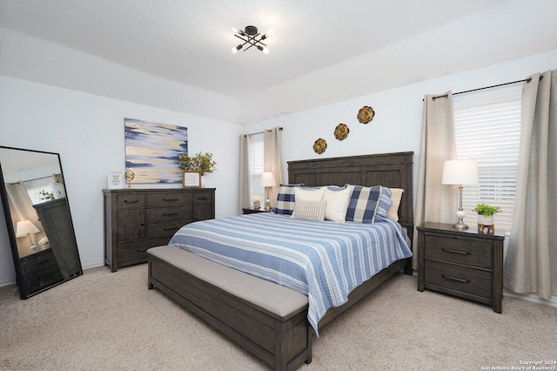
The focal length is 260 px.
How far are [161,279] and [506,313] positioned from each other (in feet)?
10.6

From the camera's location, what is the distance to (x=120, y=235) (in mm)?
3541

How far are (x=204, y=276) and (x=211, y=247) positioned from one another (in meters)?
0.43

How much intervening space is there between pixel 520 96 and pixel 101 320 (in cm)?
449

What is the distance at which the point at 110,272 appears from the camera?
3457 millimetres

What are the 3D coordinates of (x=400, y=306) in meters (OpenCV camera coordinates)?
(1.15, 1.14, 2.45)

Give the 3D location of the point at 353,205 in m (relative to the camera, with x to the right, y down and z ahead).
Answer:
(0.91, 0.25, 3.16)

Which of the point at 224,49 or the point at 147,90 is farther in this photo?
the point at 147,90

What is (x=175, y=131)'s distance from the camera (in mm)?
4582

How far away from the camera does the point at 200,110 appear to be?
482 centimetres

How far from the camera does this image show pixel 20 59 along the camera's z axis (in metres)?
2.94

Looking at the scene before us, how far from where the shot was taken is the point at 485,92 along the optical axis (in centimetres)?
287

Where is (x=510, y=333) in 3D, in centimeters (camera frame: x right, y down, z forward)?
(179, 114, 201)

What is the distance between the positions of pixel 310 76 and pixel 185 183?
8.81ft

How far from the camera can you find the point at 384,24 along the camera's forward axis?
264 cm

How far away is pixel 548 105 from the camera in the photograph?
2.41 meters

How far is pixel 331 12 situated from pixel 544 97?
2.14 m

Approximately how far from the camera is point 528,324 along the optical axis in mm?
2139

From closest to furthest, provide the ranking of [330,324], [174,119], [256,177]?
[330,324], [174,119], [256,177]

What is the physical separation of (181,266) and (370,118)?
10.2ft

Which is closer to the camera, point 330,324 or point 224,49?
point 330,324

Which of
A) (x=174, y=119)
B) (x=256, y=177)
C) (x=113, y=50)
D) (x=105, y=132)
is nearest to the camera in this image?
(x=113, y=50)
